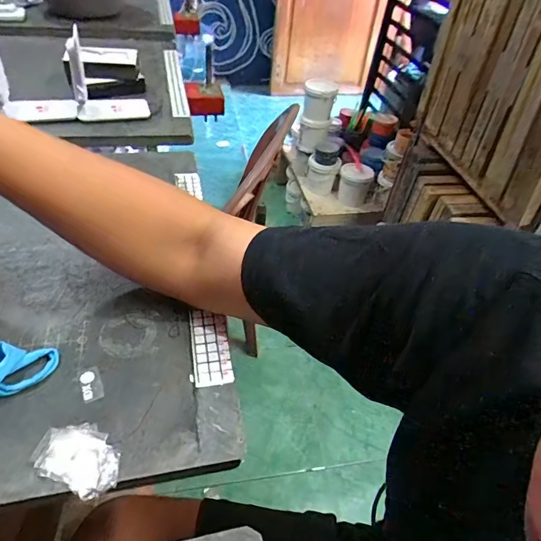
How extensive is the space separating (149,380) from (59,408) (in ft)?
0.224

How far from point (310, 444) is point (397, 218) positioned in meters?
0.754

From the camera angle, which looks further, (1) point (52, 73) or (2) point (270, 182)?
(2) point (270, 182)

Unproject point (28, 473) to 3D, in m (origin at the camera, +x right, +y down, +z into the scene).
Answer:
(-0.165, 0.138, 0.281)

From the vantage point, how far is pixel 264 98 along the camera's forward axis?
2750 millimetres

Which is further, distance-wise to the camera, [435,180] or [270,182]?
[270,182]

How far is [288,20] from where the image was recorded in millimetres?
2145

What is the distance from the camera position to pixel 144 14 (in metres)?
1.016

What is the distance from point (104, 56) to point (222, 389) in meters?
0.634

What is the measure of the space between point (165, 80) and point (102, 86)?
11.7 centimetres

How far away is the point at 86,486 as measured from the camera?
277 mm

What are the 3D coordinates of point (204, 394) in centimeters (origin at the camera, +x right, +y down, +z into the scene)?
(-5.4, 10.1, 33.7)

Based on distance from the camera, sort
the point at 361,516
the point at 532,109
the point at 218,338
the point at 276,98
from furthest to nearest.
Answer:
the point at 276,98
the point at 361,516
the point at 532,109
the point at 218,338

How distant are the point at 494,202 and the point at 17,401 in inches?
41.84

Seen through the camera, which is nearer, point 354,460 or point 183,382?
point 183,382

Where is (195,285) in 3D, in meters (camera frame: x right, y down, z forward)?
(-0.065, 0.013, 0.360)

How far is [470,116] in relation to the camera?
1045 millimetres

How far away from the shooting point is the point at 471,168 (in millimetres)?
1086

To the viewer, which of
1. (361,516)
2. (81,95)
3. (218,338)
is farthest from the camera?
(361,516)

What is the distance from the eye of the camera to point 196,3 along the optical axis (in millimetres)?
2333

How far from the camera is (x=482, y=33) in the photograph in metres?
0.983

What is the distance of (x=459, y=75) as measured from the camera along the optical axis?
3.455 feet

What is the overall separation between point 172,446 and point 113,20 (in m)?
1.000
